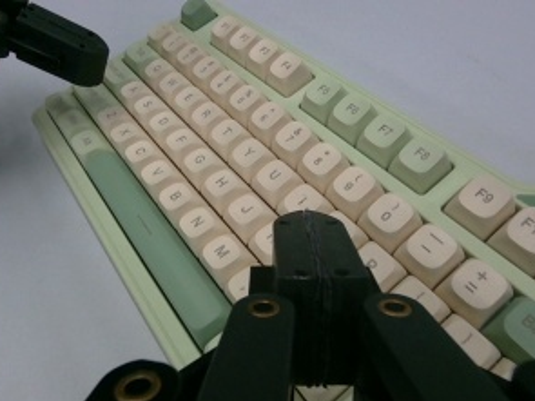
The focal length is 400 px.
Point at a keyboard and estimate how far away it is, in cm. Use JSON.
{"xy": [223, 136], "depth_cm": 18.9}
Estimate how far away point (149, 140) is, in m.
0.20
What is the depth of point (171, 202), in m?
0.17
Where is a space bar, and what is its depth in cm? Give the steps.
Pixel: (185, 283)
Endpoints: (140, 255), (174, 232)
Apparent size = √((174 - 140)² + (255 - 232)²) = 41 px
Real size ≈ 1.7 cm
Depth = focal length × real size / apparent size = 400 × 1.7 / 41 = 16.6 cm
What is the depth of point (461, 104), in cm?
21.6
